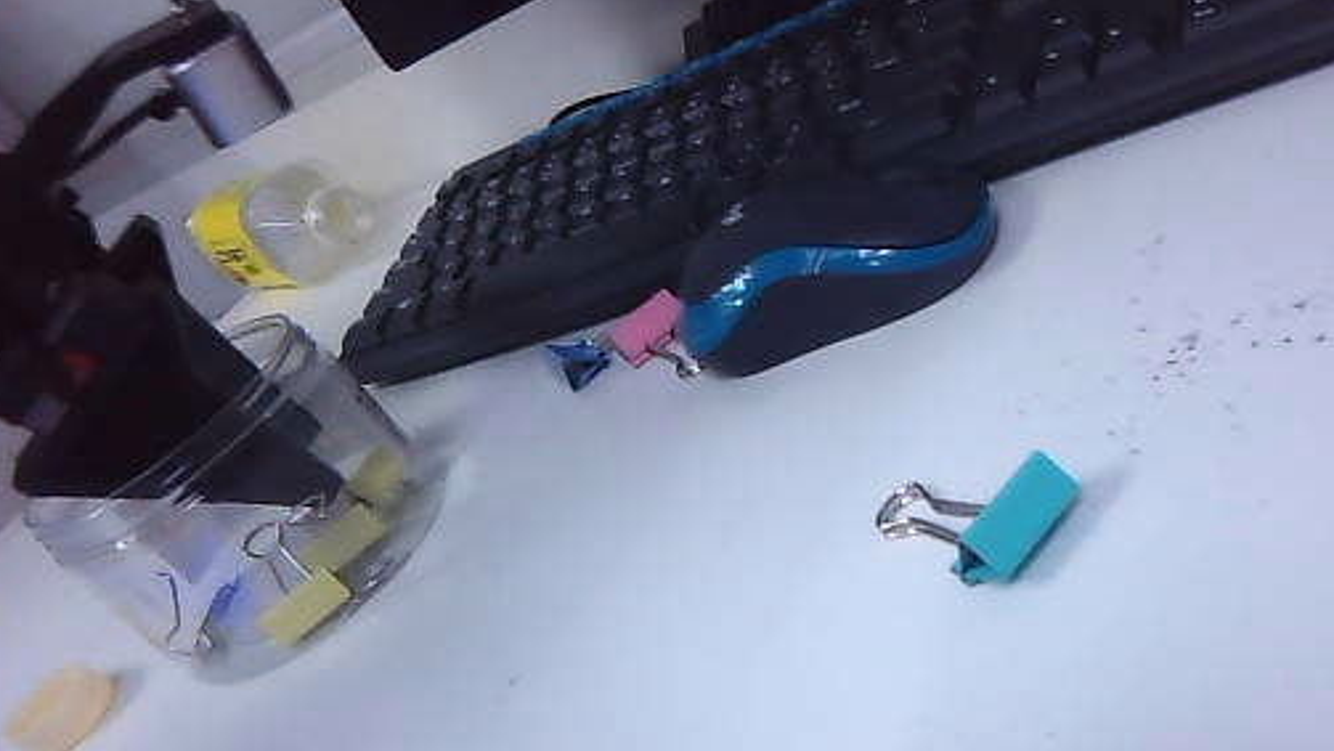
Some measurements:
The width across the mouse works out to forty-six millimetres.
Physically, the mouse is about ninety-two millimetres in length.
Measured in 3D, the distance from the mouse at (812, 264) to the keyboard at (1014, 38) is one hundred fifteen millimetres.
